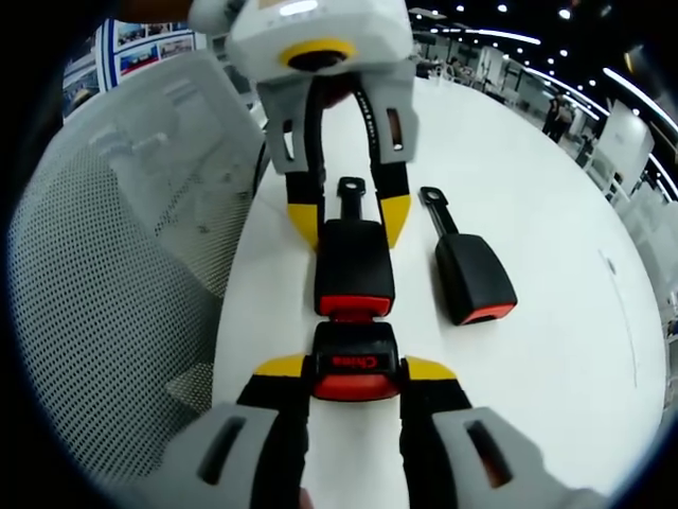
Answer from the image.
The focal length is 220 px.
Prompt: Is point x=306, y=368 or is point x=486, y=357 the farther one from the camera?
Response: Point x=486, y=357.

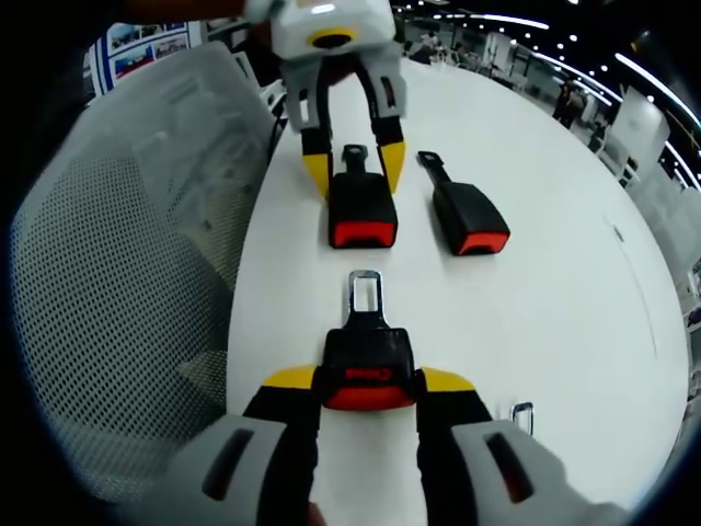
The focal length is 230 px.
Prompt: Is point x=335, y=101 or is point x=423, y=327 the farther one from the camera?
Response: Point x=335, y=101.

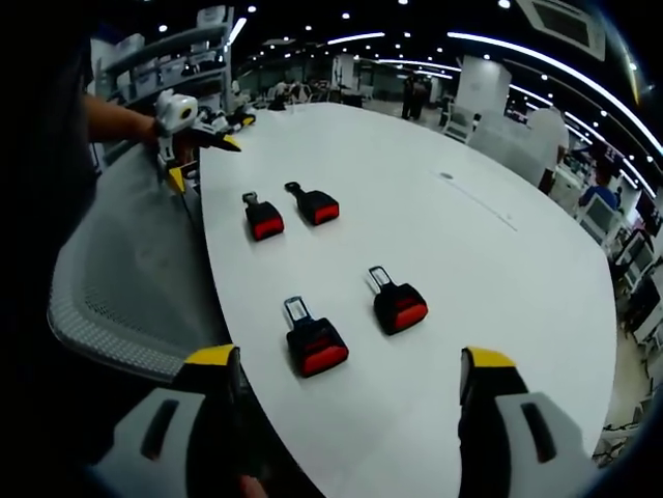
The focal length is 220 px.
Prompt: Is point x=428, y=349 or is point x=462, y=192 the farther one from the camera?
Response: Point x=462, y=192.

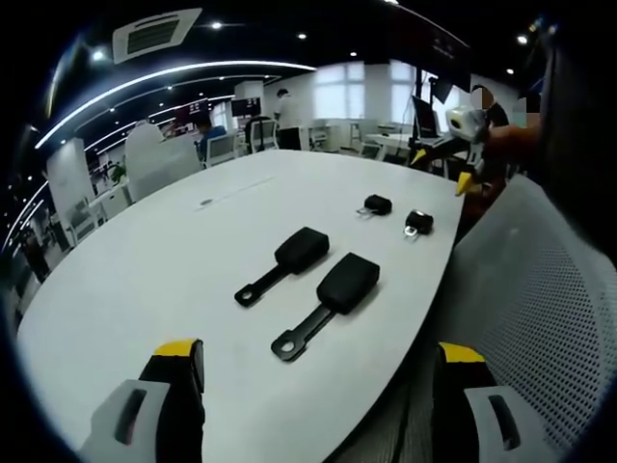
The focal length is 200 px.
Prompt: Is point x=335, y=360 or is point x=200, y=186 the farther one from the camera?
Response: Point x=200, y=186.

